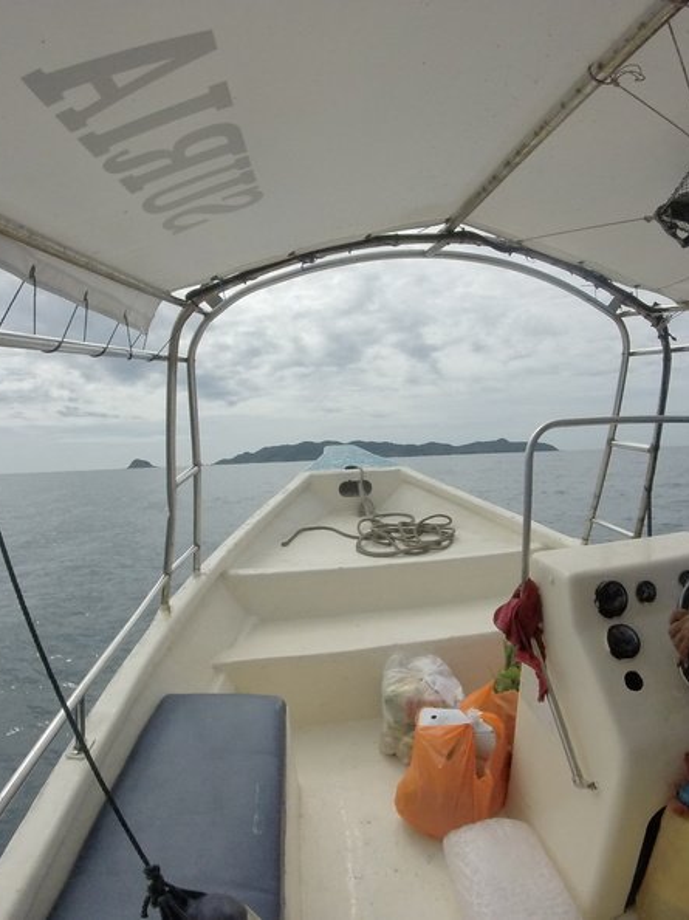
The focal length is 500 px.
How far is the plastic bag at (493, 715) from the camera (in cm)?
216.0
